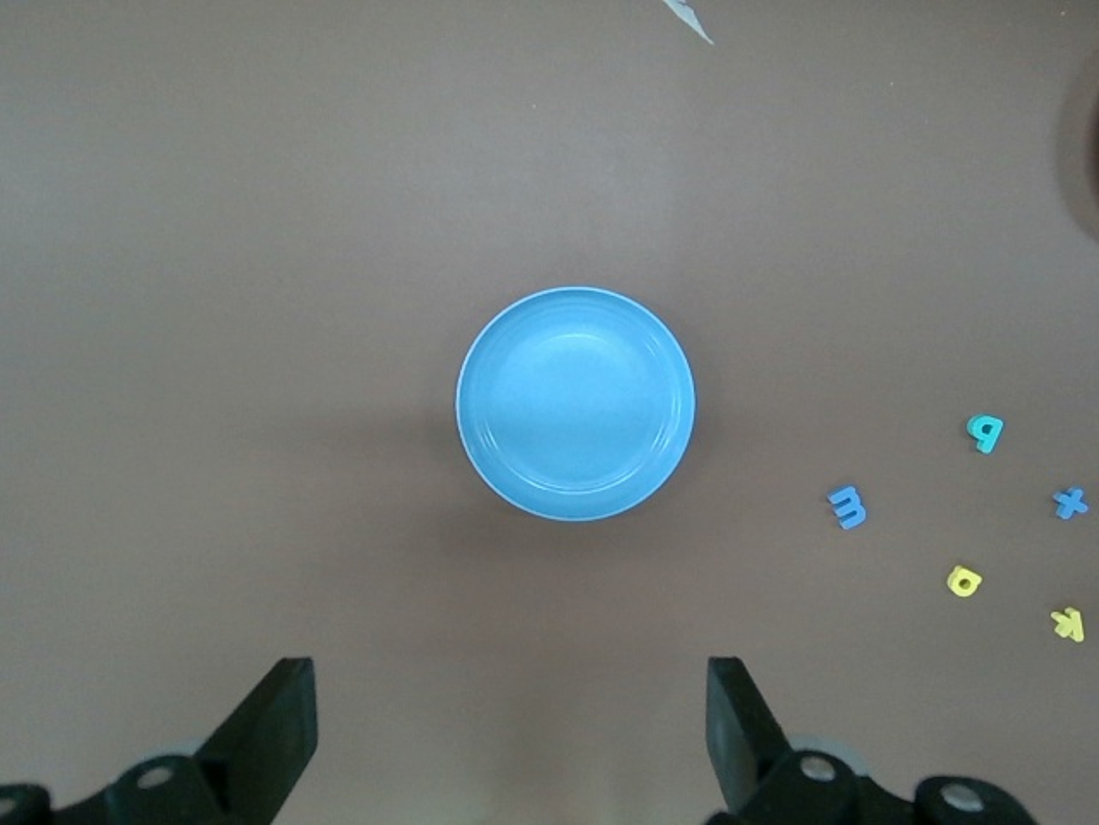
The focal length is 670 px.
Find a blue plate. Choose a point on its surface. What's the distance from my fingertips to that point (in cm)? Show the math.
Where the fingertips would meet: pixel (513, 671), depth ≈ 16.4 cm
Blue plate: pixel (576, 404), depth ≈ 57.0 cm
Ahead = object depth - fingertip depth = 57.0 - 16.4 = 40.6 cm
Right of the fingertips ≈ 2.8 cm
Down from the fingertips ≈ -7.5 cm
Total distance = √(ahead² + right² + down²) = √(40.6² + 2.8² + (-7.5)²) = 41.4 cm
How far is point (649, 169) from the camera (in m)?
0.54
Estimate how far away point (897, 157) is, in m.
0.54
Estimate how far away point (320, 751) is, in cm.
63.8
